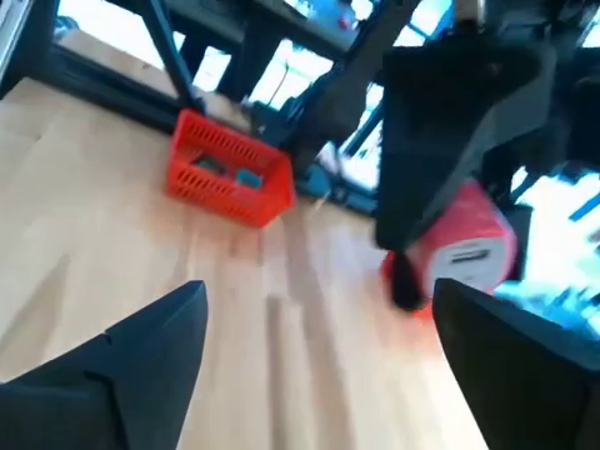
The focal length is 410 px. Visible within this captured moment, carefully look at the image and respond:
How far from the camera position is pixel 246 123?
27.08 inches

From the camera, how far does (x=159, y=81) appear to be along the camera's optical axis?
61.2cm

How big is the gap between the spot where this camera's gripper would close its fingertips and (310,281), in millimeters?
388

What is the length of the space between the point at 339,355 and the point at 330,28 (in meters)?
0.617

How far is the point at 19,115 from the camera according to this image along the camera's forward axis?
42.3cm

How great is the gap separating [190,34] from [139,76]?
239mm

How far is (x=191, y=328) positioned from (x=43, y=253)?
0.308 m

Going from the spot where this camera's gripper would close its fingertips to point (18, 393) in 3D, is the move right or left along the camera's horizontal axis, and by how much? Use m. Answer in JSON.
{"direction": "left", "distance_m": 0.037}

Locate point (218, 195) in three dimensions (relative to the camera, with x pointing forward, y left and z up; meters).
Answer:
(0.465, 0.094, 0.034)

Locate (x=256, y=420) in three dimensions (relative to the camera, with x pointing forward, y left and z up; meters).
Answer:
(0.335, 0.036, -0.163)

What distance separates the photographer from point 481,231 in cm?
13.3

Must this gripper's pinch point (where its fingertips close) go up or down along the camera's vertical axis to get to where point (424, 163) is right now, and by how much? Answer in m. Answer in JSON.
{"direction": "up", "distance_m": 0.039}

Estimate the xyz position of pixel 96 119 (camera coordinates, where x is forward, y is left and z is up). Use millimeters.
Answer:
(486, 248, 129)

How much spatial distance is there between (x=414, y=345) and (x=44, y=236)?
0.429 meters

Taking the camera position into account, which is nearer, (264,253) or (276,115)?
(264,253)

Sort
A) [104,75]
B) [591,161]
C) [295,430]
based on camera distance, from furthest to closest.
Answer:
[104,75], [295,430], [591,161]

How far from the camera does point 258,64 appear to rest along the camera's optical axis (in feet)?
2.700

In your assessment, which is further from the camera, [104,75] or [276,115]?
[276,115]

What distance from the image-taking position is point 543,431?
6.9cm

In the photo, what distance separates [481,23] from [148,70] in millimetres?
587

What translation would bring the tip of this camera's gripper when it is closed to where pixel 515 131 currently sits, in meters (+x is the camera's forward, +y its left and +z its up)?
(0.043, -0.072, 0.053)

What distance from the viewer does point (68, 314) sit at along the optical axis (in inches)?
12.21

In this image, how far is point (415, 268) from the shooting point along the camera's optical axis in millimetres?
142

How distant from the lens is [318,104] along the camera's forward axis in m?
0.532

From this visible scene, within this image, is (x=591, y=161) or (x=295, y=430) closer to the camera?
(x=591, y=161)

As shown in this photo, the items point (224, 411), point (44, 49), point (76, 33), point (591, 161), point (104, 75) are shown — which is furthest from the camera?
point (76, 33)

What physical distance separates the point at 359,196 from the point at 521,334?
62.5 centimetres
